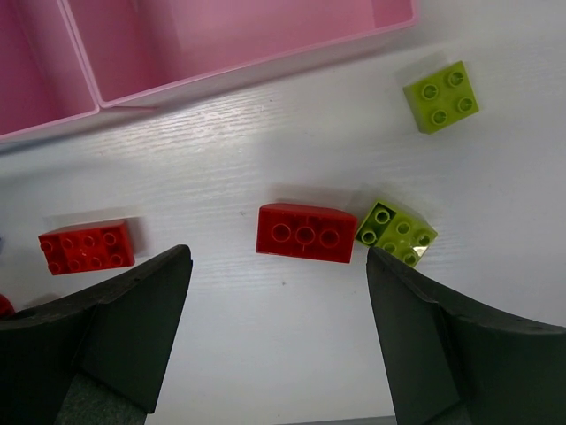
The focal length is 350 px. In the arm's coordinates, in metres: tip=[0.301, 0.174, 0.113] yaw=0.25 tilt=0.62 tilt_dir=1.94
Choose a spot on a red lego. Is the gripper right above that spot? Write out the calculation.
Red lego: at (292, 230)
Spot straight below the gripper: (293, 207)
Error right in the picture ≈ -0.001 m
Error up in the picture ≈ -0.015 m
Picture right, in the arm's axes = (cos(yaw), sin(yaw)) = (cos(0.25), sin(0.25)) = (0.969, 0.247)
Picture up, in the arm's axes = (-sin(yaw), cos(yaw)) = (-0.247, 0.969)
Move = error right * picture right + error up * picture up = -0.001 * (0.969, 0.247) + (-0.015) * (-0.247, 0.969) = (0.003, -0.015) m
Target = tip + move = (0.301, 0.174) + (0.003, -0.015) = (0.304, 0.159) m
Distance to move = sqrt(0.003^2 + (-0.015)^2) = 0.015 m
Lined up (within 0.02 m)? 0.015 < 0.02, so yes
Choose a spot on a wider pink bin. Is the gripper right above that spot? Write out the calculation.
Wider pink bin: at (133, 55)
Spot straight below the gripper: (293, 207)
Error right in the picture ≈ -0.093 m
Error up in the picture ≈ 0.092 m
Picture right, in the arm's axes = (cos(yaw), sin(yaw)) = (cos(0.25), sin(0.25)) = (0.969, 0.247)
Picture up, in the arm's axes = (-sin(yaw), cos(yaw)) = (-0.247, 0.969)
Move = error right * picture right + error up * picture up = -0.093 * (0.969, 0.247) + 0.092 * (-0.247, 0.969) = (-0.113, 0.066) m
Target = tip + move = (0.301, 0.174) + (-0.113, 0.066) = (0.188, 0.240) m
Distance to move = sqrt((-0.113)^2 + 0.066^2) = 0.131 m
Lined up (within 0.02 m)? 0.131 >= 0.02, so no
